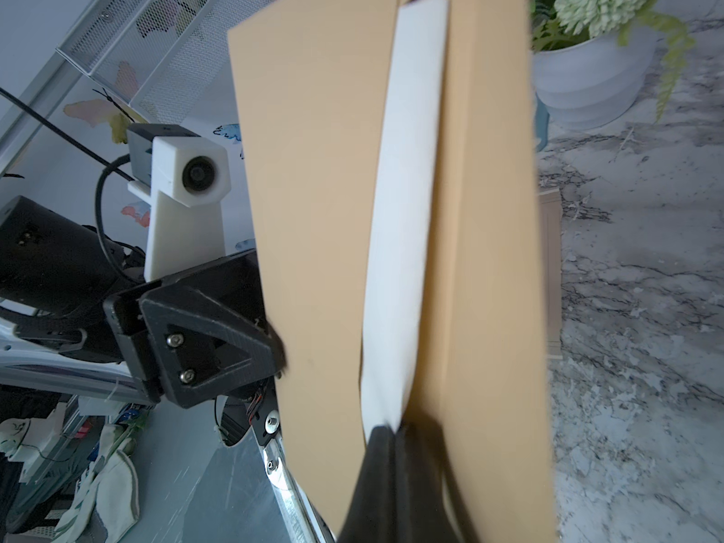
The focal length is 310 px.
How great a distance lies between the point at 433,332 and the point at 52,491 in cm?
166.2

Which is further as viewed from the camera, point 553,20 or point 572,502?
point 553,20

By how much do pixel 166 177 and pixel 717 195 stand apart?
1.369 ft

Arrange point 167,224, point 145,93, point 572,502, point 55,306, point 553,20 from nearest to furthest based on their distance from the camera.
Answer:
point 167,224, point 55,306, point 572,502, point 553,20, point 145,93

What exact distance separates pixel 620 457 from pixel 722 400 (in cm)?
7.8

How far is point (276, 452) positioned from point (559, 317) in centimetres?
38.7

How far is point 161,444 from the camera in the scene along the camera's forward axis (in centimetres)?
61.9

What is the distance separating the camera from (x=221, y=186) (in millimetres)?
179

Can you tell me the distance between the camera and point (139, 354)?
0.545 feet

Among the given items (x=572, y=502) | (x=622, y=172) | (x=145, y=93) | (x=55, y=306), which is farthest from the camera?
(x=145, y=93)

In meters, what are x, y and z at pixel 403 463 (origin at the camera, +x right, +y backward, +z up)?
(0.010, -0.072, -0.042)

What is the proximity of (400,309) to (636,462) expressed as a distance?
0.861ft

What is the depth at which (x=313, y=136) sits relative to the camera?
10.0 centimetres

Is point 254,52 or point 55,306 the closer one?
point 254,52

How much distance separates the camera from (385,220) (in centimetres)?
8.1

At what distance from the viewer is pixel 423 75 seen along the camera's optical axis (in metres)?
0.063

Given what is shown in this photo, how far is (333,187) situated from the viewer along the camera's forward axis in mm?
97

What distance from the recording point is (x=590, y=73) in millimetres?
278

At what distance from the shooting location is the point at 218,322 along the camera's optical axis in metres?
0.149

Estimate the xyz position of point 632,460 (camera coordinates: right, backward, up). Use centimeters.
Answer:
(20.2, -21.3, -13.2)

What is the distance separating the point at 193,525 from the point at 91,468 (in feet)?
1.558

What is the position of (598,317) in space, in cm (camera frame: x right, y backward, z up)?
(21.6, -26.3, -3.9)

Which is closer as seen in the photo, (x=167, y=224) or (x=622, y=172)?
(x=167, y=224)
